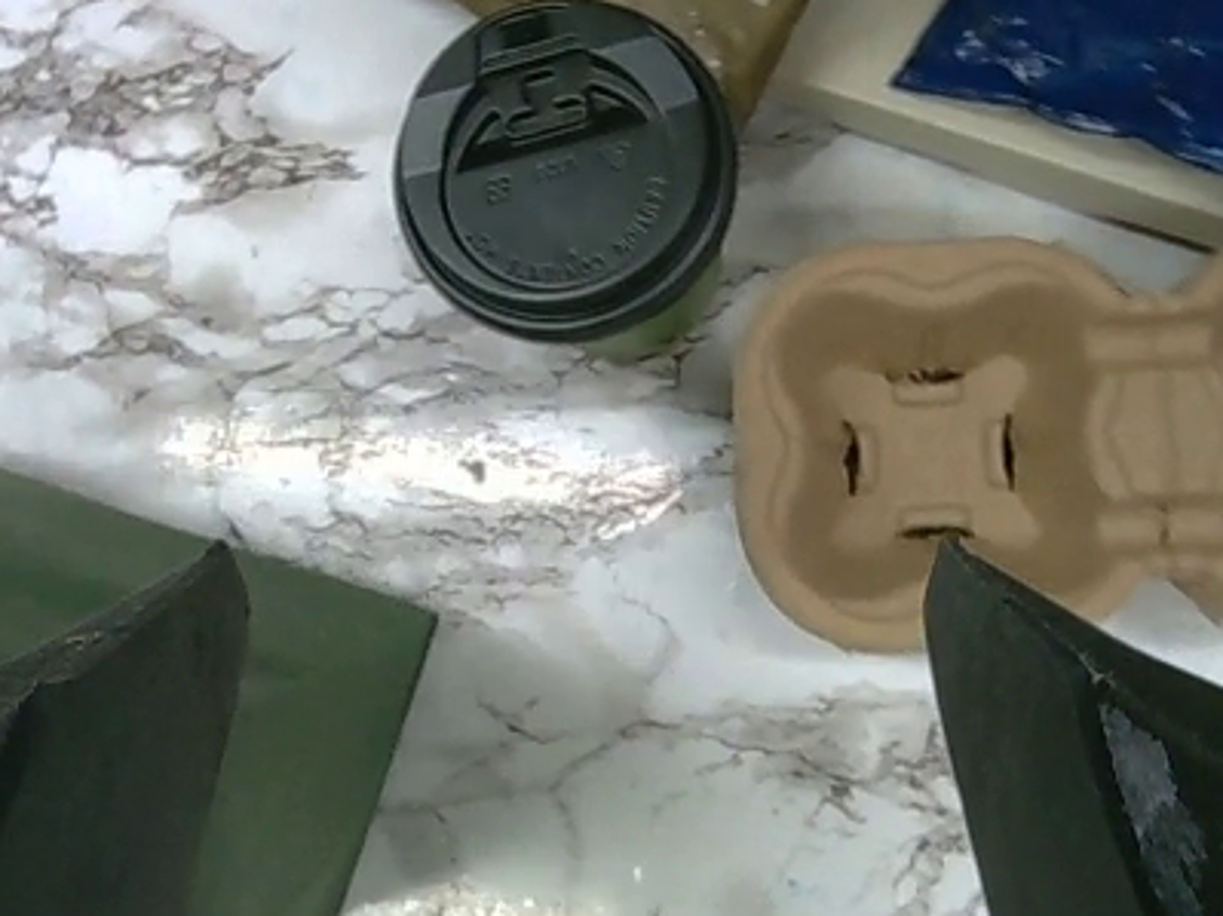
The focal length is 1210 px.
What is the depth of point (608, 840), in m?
0.391
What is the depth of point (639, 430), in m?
0.408
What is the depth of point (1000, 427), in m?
0.345
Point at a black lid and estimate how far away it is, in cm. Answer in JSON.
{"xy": [565, 142], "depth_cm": 30.2}
